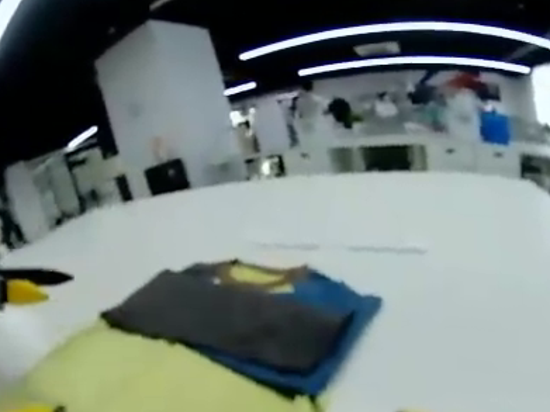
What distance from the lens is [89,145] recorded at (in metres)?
4.96

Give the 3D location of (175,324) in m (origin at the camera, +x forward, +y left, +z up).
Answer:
(0.304, 0.114, -0.134)

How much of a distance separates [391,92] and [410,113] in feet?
2.91

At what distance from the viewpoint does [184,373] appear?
9.14 inches

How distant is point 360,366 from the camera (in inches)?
8.58

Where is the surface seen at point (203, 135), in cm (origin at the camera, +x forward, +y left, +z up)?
(305.0, 73.4, 77.6)

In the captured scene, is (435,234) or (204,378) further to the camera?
(435,234)

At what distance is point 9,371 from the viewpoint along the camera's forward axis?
23.4cm

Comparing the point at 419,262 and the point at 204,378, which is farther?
the point at 419,262

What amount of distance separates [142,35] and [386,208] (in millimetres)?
3111

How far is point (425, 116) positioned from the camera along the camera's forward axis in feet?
17.54

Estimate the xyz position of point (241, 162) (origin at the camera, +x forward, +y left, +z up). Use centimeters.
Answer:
(326.4, 36.1, 49.1)

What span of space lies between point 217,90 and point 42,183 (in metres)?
4.12

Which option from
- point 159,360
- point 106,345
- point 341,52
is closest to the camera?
point 159,360

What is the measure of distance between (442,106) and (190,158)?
17.091ft

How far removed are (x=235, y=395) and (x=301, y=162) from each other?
2.35 meters

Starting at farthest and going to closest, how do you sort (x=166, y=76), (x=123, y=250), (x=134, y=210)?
(x=166, y=76), (x=134, y=210), (x=123, y=250)

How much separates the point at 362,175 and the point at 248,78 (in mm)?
5485

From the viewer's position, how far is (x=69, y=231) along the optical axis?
120.7 centimetres

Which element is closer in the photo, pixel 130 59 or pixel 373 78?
pixel 130 59

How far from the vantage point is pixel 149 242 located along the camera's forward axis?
0.68 meters

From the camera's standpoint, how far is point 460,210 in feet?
1.77

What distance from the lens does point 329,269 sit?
0.40 m
